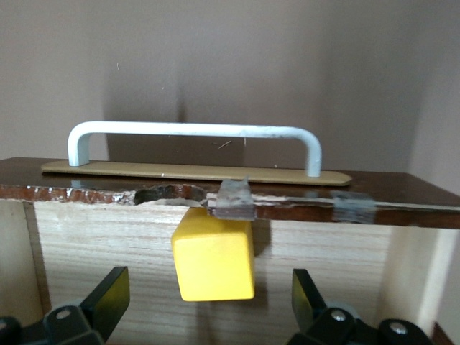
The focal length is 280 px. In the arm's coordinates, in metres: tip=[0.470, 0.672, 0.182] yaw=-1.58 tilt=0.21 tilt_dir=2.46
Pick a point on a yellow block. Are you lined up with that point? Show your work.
Yellow block: at (213, 251)
Where the gripper would land: (219, 253)
Offset right in the picture ≈ -0.004 m
Offset up in the picture ≈ 0.002 m
Picture right, in the arm's axes = (cos(yaw), sin(yaw)) = (cos(-1.58), sin(-1.58)) = (-0.009, -1.000)
Picture up, in the arm's axes = (-sin(yaw), cos(yaw)) = (1.000, -0.009)
Move = offset right × picture right + offset up × picture up = -0.004 × (-0.009, -1.000) + 0.002 × (1.000, -0.009) = (0.002, 0.004) m
Target = tip + move = (0.470, 0.672) + (0.002, 0.004) = (0.472, 0.676) m
Distance to move = √(0.002² + 0.004²) = 0.004 m
Lined up (within 0.02 m)? 0.004 < 0.02, so yes
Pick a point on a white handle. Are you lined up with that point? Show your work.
White handle: at (79, 136)
Where the gripper would land: (219, 253)
Offset right in the picture ≈ -0.097 m
Offset up in the picture ≈ 0.076 m
Picture right, in the arm's axes = (cos(yaw), sin(yaw)) = (cos(-1.58), sin(-1.58)) = (-0.009, -1.000)
Picture up, in the arm's axes = (-sin(yaw), cos(yaw)) = (1.000, -0.009)
Move = offset right × picture right + offset up × picture up = -0.097 × (-0.009, -1.000) + 0.076 × (1.000, -0.009) = (0.077, 0.096) m
Target = tip + move = (0.470, 0.672) + (0.077, 0.096) = (0.547, 0.768) m
Distance to move = √(0.077² + 0.096²) = 0.123 m
Lined up (within 0.02 m)? 0.123 ≥ 0.02, so no
